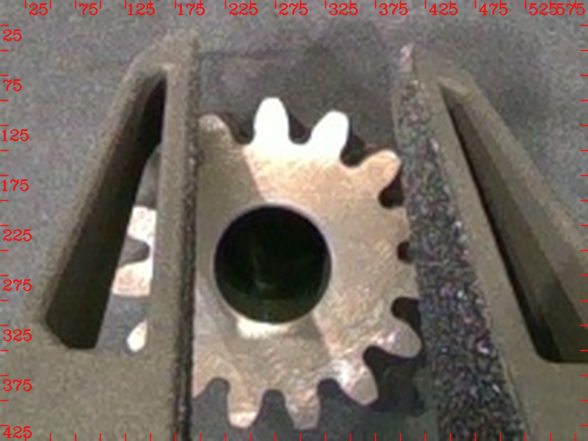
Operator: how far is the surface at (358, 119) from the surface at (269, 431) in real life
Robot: Close to 0.05 m.
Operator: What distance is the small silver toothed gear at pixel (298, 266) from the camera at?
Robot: The camera is 0.13 m from the small silver toothed gear at pixel (298, 266).
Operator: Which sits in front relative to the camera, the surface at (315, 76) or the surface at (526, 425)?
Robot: It's the surface at (526, 425).
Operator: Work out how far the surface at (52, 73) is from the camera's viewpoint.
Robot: Its depth is about 0.14 m.
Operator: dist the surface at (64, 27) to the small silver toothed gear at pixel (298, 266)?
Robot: It's about 0.05 m.
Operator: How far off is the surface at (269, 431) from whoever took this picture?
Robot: Around 0.15 m.
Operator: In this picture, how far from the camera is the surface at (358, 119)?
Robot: It's 0.14 m away.
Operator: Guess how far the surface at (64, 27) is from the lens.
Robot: Roughly 0.14 m.
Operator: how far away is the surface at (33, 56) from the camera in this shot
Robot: The depth is 0.14 m.
